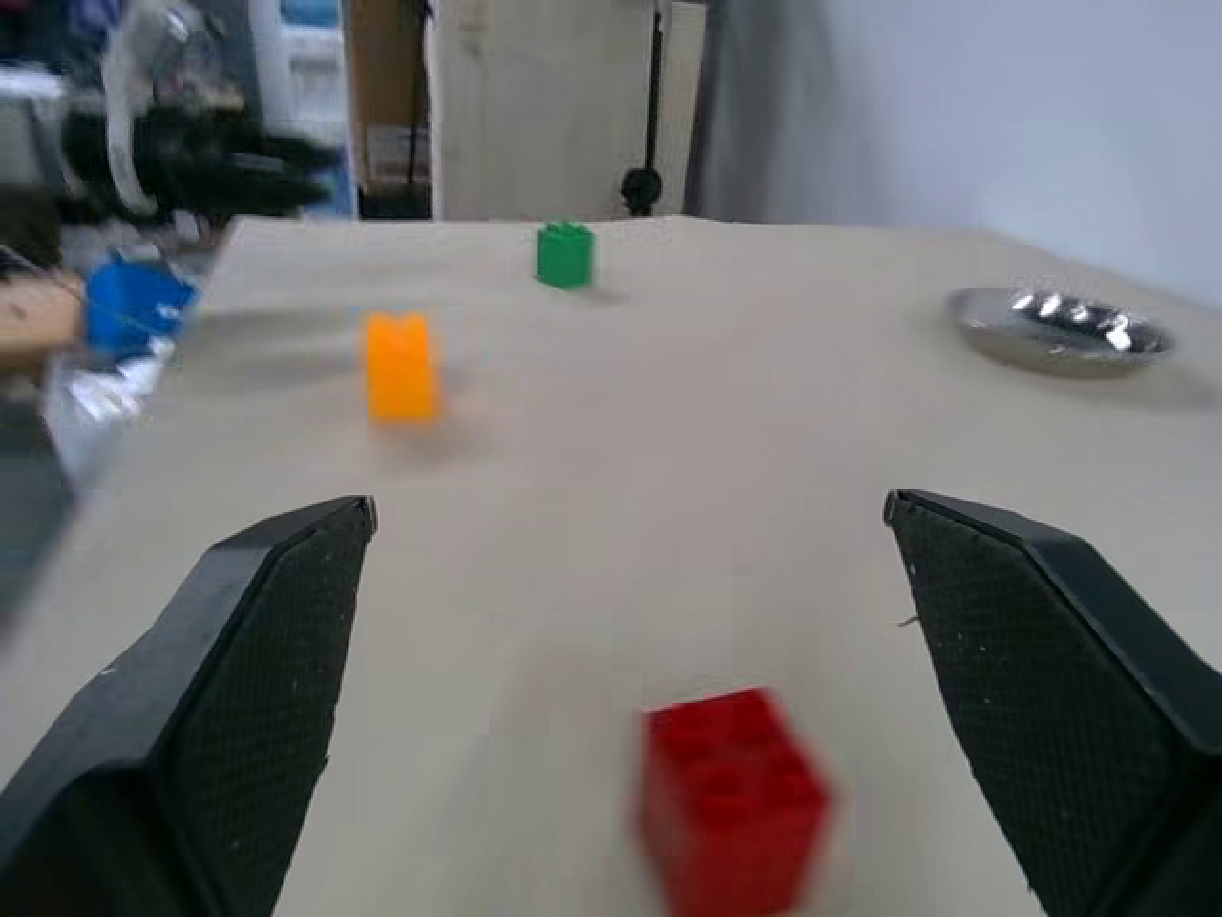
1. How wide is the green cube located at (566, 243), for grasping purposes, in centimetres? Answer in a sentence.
The real-world width of the green cube located at (566, 243) is close to 4 centimetres.
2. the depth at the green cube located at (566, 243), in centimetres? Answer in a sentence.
The range from the camera to the green cube located at (566, 243) is 56 centimetres.
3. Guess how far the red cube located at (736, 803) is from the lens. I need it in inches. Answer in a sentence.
From the lens, the red cube located at (736, 803) is about 6 inches away.
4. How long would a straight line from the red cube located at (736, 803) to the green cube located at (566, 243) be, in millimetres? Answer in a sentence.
Taking depth into account, the red cube located at (736, 803) and the green cube located at (566, 243) are 470 millimetres apart.
